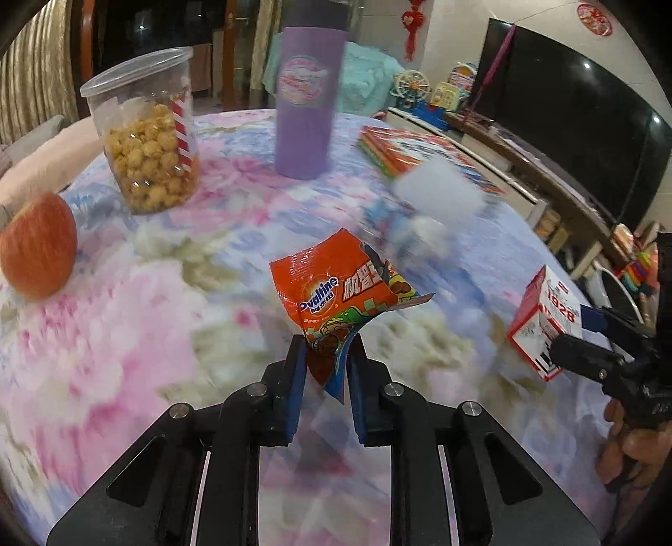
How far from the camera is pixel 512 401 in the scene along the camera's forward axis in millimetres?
124

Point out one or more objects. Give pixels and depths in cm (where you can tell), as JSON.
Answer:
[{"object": "floral tablecloth", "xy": [125, 337], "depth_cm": 12.4}, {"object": "orange Ovaltine wrapper", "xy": [336, 294], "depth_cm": 11.2}, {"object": "apple", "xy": [37, 247]}, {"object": "popcorn jar", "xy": [148, 135], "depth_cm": 15.3}, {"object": "TV", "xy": [578, 126]}, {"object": "purple tumbler", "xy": [307, 104], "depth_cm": 20.1}]

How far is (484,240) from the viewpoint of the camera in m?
0.242

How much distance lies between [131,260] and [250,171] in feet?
0.523

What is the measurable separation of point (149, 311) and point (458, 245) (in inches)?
10.48

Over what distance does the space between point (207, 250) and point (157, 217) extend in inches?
3.07

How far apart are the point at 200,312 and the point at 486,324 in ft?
0.650

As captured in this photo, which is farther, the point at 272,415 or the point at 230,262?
the point at 230,262

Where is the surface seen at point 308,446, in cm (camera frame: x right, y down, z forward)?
(-0.7, 8.0, 10.4)

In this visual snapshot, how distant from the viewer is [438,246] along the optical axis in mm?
167

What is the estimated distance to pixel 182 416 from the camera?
0.062m

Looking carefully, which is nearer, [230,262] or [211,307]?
[211,307]

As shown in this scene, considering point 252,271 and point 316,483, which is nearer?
point 316,483

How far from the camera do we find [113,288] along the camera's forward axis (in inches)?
5.70

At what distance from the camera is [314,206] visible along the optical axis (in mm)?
230

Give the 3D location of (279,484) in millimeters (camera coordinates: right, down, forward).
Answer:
(-20, 96, 90)

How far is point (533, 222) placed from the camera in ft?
3.057

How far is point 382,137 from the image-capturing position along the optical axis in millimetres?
312
